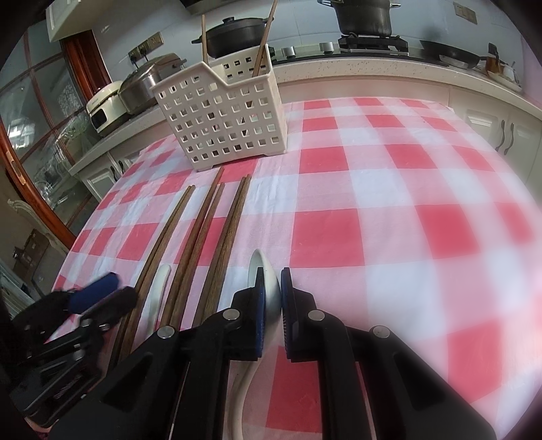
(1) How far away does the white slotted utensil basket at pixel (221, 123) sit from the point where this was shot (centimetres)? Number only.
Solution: 23.5
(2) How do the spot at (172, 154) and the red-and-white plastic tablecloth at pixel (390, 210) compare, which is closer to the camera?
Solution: red-and-white plastic tablecloth at pixel (390, 210)
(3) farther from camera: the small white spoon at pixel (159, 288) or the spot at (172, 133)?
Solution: spot at (172, 133)
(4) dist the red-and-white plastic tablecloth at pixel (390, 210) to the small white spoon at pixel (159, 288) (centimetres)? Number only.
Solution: 22.0
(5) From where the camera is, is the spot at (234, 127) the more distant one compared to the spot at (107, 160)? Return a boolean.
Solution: False
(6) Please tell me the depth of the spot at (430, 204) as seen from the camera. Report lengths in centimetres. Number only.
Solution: 15.4
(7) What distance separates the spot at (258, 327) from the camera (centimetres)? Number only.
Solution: 7.4
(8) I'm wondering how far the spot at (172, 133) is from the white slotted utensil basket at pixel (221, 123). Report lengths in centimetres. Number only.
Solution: 40.4
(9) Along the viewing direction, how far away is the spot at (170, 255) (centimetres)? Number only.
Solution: 19.4
